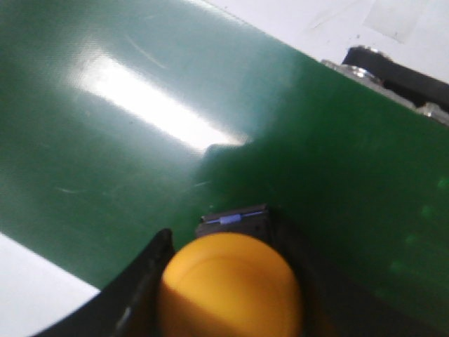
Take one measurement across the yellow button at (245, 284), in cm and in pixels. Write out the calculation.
True size: about 3.3 cm
Endpoints: (161, 284), (298, 284)
Apparent size = 298 - 161 = 137 px
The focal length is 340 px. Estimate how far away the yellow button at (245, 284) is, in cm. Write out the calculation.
Distance from the camera = focal length * true size / apparent size = 340 * 3.3 / 137 = 8.2 cm
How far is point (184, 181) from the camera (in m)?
0.167
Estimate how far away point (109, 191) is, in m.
0.169
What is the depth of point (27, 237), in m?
0.172
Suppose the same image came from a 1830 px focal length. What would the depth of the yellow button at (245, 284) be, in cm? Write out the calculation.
Distance from the camera = focal length * true size / apparent size = 1830 * 3.3 / 137 = 44.1 cm
